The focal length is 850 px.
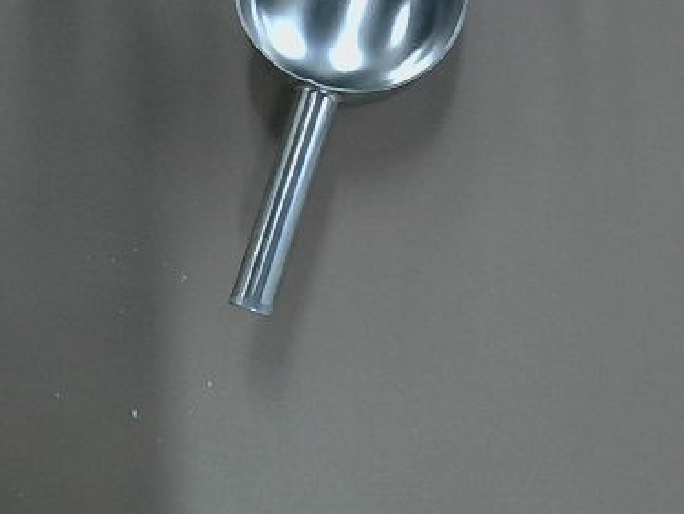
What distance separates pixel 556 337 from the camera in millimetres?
403

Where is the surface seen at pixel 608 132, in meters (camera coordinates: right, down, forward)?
(0.124, -0.058, 0.404)

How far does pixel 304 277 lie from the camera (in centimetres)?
39.5

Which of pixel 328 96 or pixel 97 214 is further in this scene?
pixel 97 214

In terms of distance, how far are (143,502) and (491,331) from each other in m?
0.180

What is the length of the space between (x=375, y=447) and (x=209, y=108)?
17.6 centimetres

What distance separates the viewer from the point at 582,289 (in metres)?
0.404

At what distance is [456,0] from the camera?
36.2 centimetres

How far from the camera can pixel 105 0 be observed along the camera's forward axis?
38.8 cm

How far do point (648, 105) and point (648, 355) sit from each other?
0.117m

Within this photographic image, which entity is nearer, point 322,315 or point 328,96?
point 328,96

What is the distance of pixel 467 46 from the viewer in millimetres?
400

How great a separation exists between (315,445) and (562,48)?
218 millimetres

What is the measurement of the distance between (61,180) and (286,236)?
0.121 meters

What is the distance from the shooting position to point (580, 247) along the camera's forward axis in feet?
1.325

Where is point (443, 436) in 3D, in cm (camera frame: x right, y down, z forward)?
(4.7, 8.3, 40.0)

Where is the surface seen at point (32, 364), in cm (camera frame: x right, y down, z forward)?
(-14.5, 5.1, 38.7)

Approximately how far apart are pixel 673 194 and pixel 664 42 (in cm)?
7.1

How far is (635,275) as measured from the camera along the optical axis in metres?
0.406

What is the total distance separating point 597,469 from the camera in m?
0.405

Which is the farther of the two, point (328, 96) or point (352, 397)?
point (352, 397)
